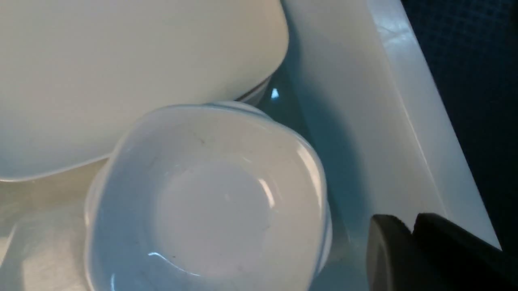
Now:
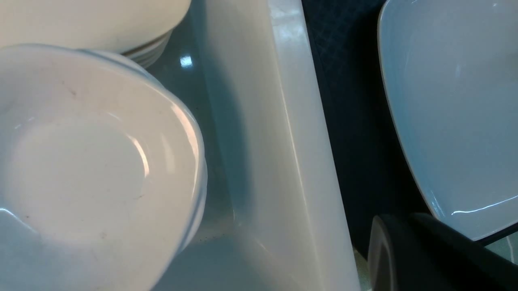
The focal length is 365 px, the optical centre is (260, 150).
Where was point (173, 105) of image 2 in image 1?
[290, 138]
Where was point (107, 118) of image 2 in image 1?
[232, 159]
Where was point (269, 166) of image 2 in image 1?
[393, 184]
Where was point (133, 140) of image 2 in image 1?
[257, 176]
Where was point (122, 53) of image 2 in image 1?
[236, 100]
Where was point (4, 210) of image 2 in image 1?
[155, 254]
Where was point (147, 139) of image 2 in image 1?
[269, 173]
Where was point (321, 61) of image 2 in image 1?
hidden
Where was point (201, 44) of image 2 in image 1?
[294, 80]
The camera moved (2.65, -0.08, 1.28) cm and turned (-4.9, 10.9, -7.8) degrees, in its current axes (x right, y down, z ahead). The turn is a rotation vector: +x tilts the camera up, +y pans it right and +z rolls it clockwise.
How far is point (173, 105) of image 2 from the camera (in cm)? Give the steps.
In image 1: (290, 138)
Lens distortion: small
With the camera's turn undone = (290, 138) rotated by (4.9, -10.9, 7.8) degrees = (224, 106)
Disparity in x = 224 - 173 = 51 px
Pixels from centre = 224 - 260 = -36 px
Depth = (focal length * move right - pixels from centre * move ahead) / disparity = (365 * 2.65 - (-36) * 1.28) / 51 = (967.25 - (-46.08)) / 51 = 1013.33 / 51 = 19.9 cm
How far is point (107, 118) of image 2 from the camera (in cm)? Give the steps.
In image 1: (232, 159)
Lens distortion: small
With the camera's turn undone = (232, 159) rotated by (4.9, -10.9, 7.8) degrees = (161, 119)
Disparity in x = 161 - 107 = 54 px
Pixels from centre = 161 - 260 = -99 px
Depth = (focal length * move right - pixels from centre * move ahead) / disparity = (365 * 2.65 - (-99) * 1.28) / 54 = (967.25 - (-126.72)) / 54 = 1093.97 / 54 = 20.3 cm
